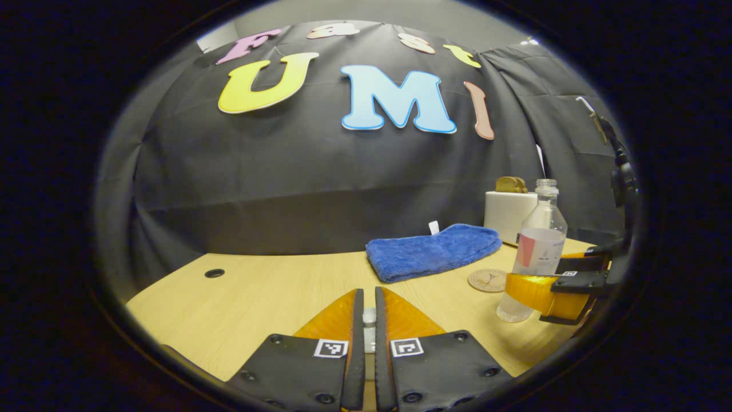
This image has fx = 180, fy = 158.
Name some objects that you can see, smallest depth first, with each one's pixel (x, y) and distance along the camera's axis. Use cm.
round wooden coaster: [487, 280]; 26.2 cm
blue towel: [393, 260]; 36.0 cm
blue letter: [368, 83]; 45.7 cm
pink letter: [484, 129]; 53.8 cm

